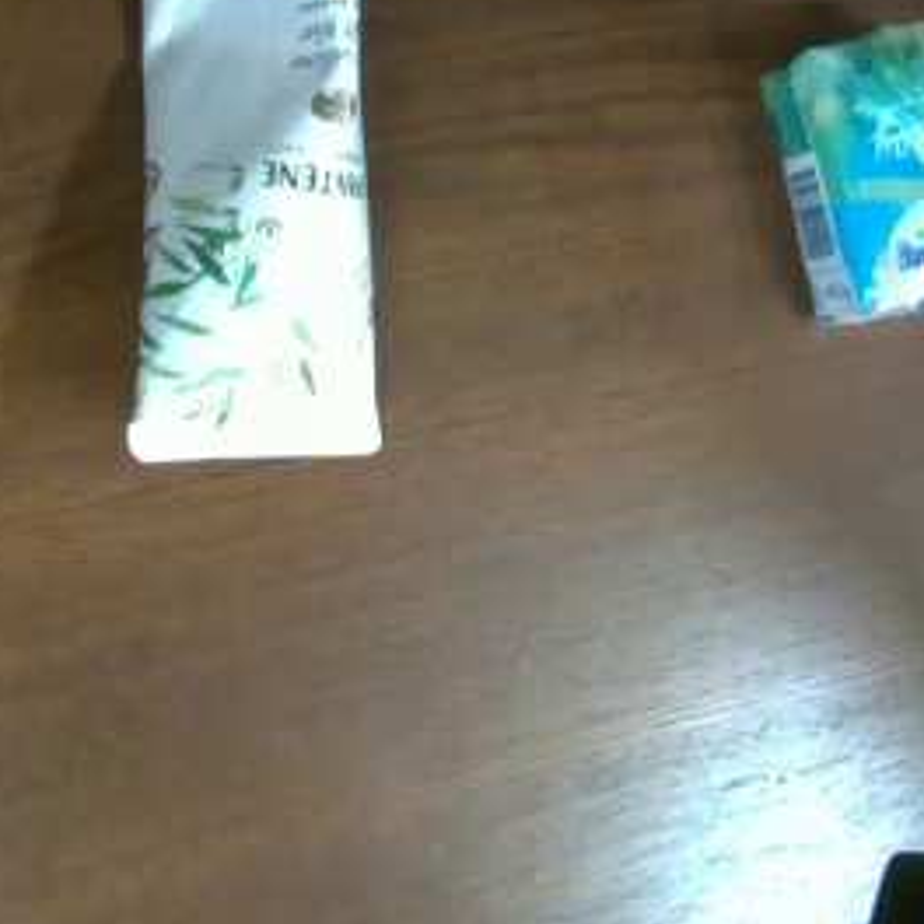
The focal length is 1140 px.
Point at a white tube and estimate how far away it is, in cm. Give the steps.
Pixel: (260, 243)
Opposite edges: (148, 176), (365, 176)
Size in the image = 365 − 148 = 217 px
Actual size ≈ 5.3 cm
Distance = focal length × actual size ÷ size in the image = 1140 × 5.3 ÷ 217 = 27.8 cm
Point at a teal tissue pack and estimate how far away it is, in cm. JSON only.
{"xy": [908, 211], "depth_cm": 31.0}
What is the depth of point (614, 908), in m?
0.347
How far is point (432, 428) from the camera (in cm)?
31.8
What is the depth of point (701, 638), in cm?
34.4
